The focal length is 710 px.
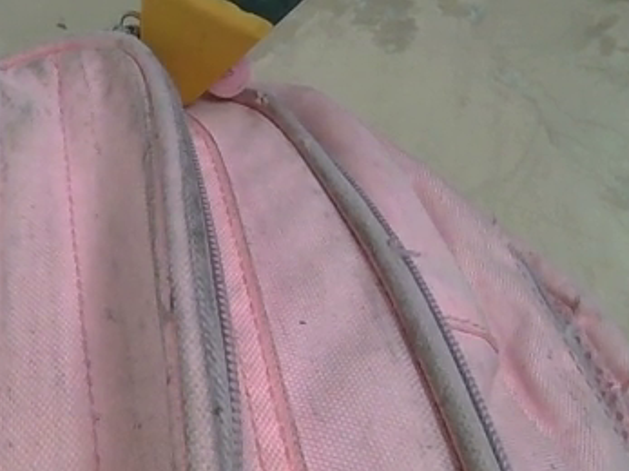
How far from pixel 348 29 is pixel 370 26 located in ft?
0.045

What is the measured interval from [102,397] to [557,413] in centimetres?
10.0

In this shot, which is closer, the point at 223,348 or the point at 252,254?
the point at 223,348

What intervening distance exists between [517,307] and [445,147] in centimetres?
20.5

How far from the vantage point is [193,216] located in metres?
0.119

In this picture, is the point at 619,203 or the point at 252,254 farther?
the point at 619,203

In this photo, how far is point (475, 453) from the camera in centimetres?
12.0

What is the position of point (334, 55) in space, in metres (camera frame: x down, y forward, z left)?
(-0.106, 0.430, -0.011)

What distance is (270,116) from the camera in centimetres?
18.9

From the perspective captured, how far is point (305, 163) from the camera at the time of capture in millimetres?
171

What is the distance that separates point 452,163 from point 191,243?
0.272 metres

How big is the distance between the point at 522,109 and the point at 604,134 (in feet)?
0.136

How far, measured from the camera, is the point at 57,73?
0.171 meters

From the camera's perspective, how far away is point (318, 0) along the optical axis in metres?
0.468

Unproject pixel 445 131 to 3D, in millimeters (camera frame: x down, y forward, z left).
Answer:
(-54, 386, -66)

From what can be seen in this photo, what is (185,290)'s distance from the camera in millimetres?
106

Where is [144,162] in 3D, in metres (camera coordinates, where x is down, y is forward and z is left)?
(-0.015, 0.140, 0.034)

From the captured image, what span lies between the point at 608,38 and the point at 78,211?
38.1 cm

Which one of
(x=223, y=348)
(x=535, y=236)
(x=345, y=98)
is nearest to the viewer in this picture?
(x=223, y=348)

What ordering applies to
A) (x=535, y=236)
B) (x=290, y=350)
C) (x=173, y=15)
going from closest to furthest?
(x=290, y=350)
(x=173, y=15)
(x=535, y=236)

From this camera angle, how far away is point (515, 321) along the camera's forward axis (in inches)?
7.06

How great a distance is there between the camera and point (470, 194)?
0.355m
